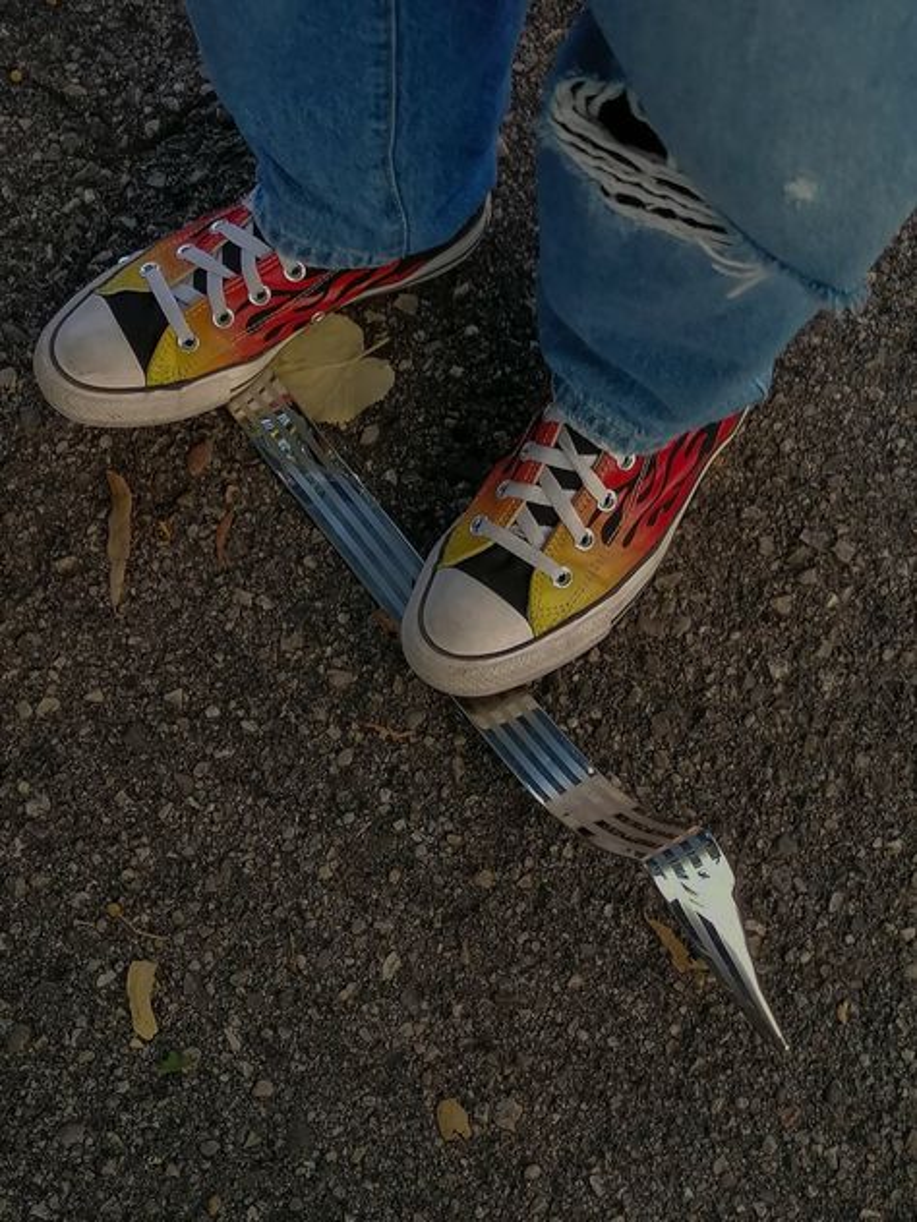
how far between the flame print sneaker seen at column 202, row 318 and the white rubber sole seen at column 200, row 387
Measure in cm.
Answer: approximately 4.0 centimetres
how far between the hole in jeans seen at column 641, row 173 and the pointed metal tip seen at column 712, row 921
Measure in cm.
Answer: approximately 44.0 centimetres
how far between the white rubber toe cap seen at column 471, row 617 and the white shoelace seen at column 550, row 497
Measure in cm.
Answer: approximately 7.9 centimetres
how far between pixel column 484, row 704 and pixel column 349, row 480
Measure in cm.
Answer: approximately 16.0 centimetres
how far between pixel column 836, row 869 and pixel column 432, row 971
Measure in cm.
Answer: approximately 23.7 centimetres
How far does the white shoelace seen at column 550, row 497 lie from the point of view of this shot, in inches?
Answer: approximately 45.5 inches
